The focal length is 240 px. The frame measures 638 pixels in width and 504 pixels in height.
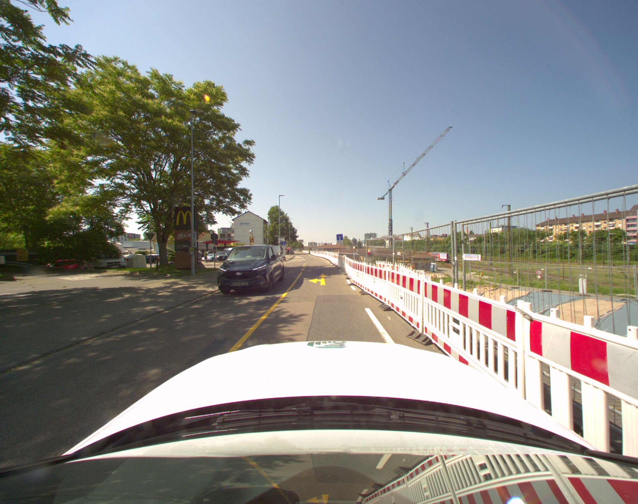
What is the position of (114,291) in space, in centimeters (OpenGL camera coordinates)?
(-811, -157, -927)

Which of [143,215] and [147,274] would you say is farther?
[143,215]

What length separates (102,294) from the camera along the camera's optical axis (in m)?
8.73

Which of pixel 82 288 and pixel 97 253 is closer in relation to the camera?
pixel 82 288

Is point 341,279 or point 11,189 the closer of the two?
point 341,279

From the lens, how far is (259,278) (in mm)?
9049

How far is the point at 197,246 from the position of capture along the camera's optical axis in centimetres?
1516

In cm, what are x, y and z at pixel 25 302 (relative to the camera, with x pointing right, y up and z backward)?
(-904, -155, -725)

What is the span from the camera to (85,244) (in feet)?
62.9

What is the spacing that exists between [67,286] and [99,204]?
529 cm

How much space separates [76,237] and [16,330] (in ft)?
61.6

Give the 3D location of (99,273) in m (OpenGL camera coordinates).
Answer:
(-15.36, -1.57, -16.35)

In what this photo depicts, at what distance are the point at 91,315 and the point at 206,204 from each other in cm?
1362

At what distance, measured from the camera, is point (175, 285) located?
35.6 feet

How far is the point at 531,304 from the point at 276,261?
18.6 m

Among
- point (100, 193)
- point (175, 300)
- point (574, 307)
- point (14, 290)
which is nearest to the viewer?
point (175, 300)

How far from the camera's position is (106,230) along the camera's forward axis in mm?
20782

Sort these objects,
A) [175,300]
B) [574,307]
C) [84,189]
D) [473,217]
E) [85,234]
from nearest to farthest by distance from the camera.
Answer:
1. [473,217]
2. [175,300]
3. [574,307]
4. [84,189]
5. [85,234]

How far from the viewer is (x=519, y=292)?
65.6 ft

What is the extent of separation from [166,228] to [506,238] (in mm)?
19806

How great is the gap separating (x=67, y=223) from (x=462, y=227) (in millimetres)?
28007

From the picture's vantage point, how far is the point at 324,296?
26.6 feet

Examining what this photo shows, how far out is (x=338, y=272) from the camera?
1629 cm
